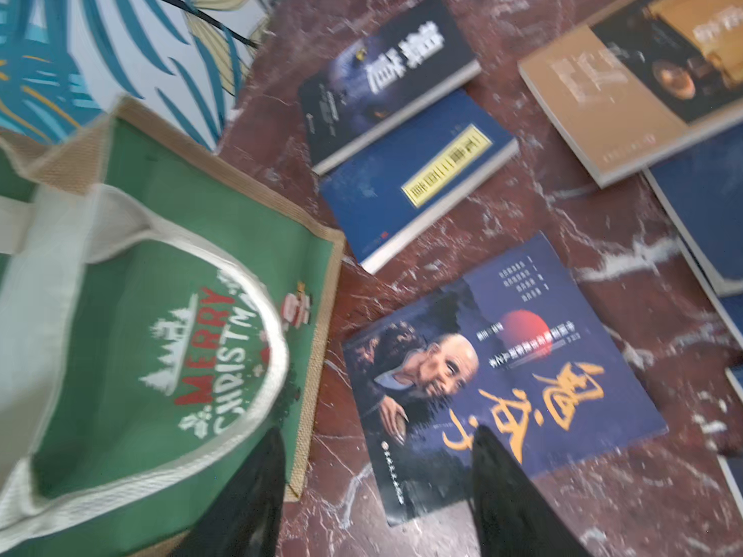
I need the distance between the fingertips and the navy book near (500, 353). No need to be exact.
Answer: about 0.21 meters
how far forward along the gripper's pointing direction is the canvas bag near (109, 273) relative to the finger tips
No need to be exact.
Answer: about 0.10 meters
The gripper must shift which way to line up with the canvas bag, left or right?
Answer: left
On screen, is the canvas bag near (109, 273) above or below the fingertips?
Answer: above
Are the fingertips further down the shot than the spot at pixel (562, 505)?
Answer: no
